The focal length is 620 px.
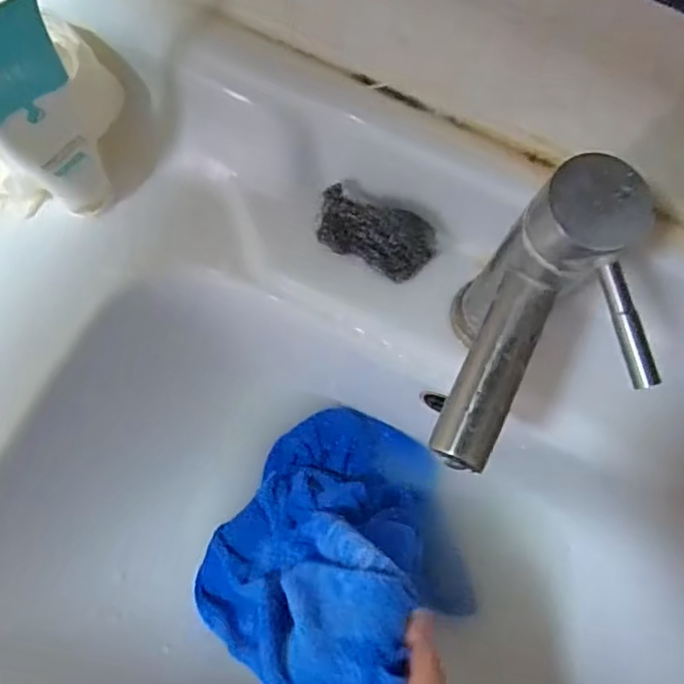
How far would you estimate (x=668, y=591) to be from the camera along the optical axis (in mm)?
437

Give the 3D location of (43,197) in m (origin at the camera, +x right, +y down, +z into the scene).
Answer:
(-0.207, -0.100, 0.433)

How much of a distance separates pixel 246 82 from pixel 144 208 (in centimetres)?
11.5

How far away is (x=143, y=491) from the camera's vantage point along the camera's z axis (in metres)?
0.463

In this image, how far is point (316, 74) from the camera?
39.9 cm

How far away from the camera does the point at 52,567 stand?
42.8 cm

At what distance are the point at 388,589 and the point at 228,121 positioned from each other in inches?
12.39

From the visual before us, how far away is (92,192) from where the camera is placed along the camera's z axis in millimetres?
421

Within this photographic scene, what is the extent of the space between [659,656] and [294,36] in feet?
1.556

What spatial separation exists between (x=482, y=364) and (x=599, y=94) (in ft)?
0.487

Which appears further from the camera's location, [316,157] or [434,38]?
[316,157]

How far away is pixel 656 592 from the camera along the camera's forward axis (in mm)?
442

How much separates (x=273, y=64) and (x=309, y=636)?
1.133ft

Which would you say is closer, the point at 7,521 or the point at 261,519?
the point at 7,521

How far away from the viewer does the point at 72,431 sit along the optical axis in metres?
0.432

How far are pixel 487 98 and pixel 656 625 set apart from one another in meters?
0.373

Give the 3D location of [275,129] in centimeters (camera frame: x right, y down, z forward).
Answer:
(-4.5, -14.4, 42.2)

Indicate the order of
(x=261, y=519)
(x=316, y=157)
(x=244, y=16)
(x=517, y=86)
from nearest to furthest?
(x=517, y=86)
(x=244, y=16)
(x=316, y=157)
(x=261, y=519)

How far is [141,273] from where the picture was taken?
44.5 centimetres

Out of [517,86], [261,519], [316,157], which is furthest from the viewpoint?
[261,519]

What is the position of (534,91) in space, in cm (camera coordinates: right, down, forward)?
(10.3, -13.4, 33.2)

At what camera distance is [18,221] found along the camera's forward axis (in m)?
0.435

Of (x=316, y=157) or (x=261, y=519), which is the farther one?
(x=261, y=519)
